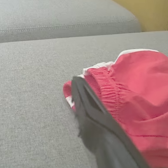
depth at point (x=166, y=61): 327 millimeters
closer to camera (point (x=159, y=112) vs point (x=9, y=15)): point (x=159, y=112)
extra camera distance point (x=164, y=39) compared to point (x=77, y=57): 117 millimeters
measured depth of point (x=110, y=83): 256 millimeters
